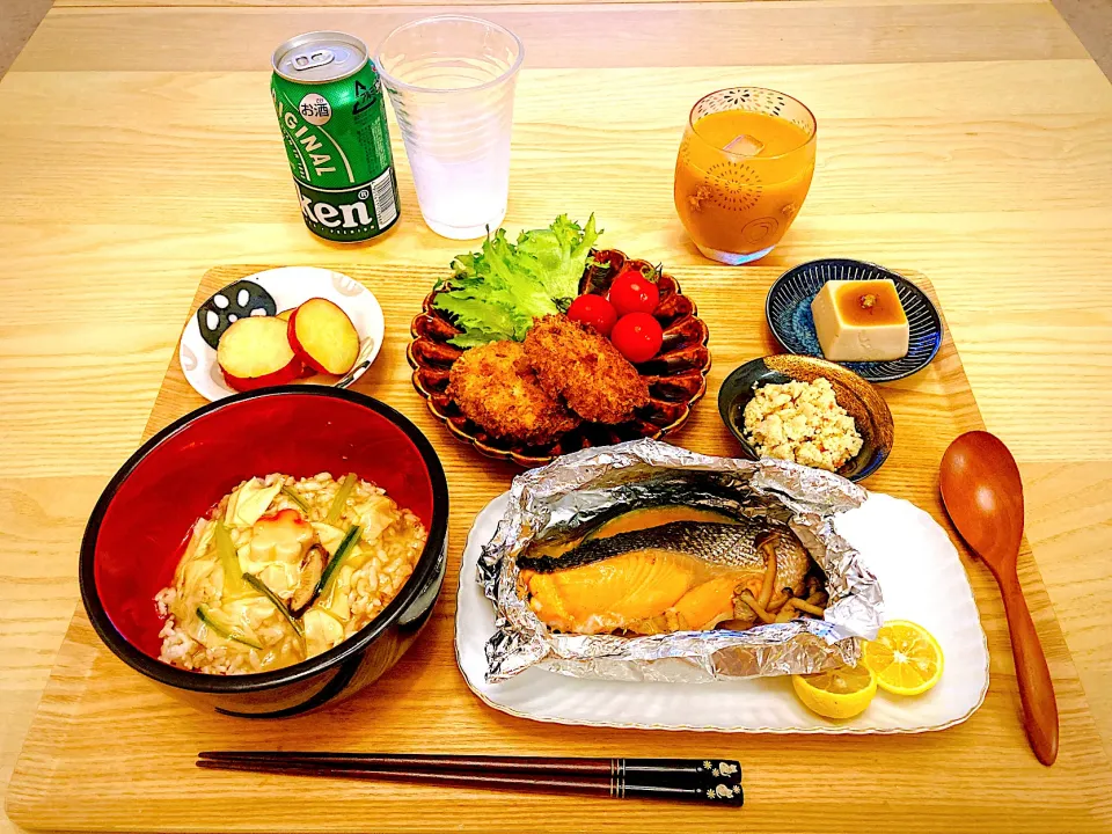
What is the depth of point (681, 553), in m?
0.356
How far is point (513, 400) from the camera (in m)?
0.424
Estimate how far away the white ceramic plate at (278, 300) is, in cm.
48.9
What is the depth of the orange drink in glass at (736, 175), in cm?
52.2
